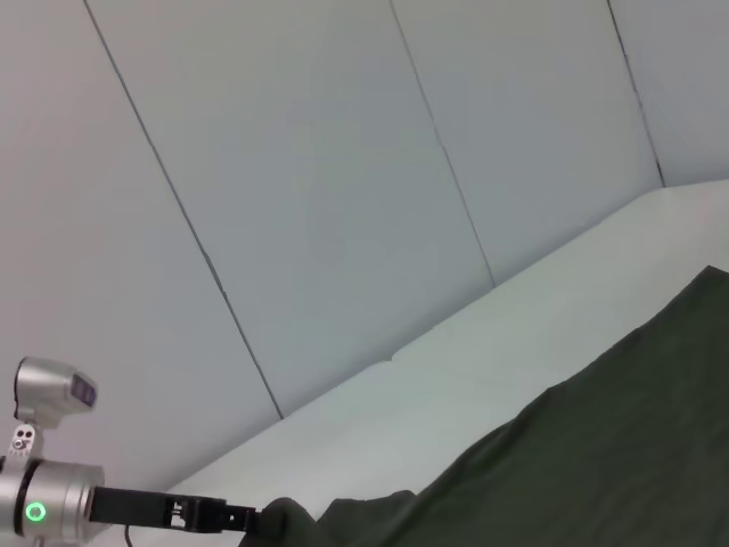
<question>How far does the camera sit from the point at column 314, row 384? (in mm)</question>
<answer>~923 mm</answer>
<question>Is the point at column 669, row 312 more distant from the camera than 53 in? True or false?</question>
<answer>false</answer>
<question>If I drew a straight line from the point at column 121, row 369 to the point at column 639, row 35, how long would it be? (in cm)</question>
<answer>~92.0 cm</answer>
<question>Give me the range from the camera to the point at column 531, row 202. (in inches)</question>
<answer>~43.1 in</answer>
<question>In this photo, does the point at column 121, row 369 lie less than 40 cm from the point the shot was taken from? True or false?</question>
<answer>false</answer>
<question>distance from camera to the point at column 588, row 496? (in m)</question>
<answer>~0.476 m</answer>
